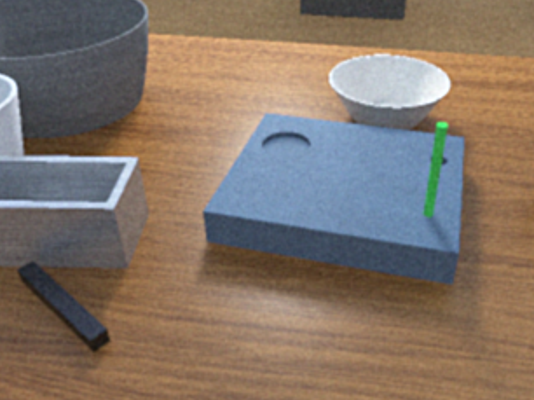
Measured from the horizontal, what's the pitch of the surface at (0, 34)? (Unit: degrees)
79
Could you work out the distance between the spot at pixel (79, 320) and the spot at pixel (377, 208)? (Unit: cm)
19.8
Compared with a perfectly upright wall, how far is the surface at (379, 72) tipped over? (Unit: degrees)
30
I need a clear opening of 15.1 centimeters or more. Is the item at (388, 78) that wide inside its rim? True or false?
false
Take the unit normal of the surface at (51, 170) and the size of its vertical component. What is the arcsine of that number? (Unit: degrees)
2
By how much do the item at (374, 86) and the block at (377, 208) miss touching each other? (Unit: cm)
1.4
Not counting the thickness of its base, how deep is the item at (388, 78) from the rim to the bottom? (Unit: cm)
3.8
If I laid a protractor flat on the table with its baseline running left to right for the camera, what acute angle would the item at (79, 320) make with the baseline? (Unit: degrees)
44
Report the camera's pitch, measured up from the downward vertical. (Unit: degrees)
53
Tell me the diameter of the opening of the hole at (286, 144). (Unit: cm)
3.9
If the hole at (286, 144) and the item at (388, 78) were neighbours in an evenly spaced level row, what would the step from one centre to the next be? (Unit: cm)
12.8
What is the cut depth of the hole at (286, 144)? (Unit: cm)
0.5
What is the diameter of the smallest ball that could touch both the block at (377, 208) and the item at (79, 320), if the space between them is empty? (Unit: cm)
9.3
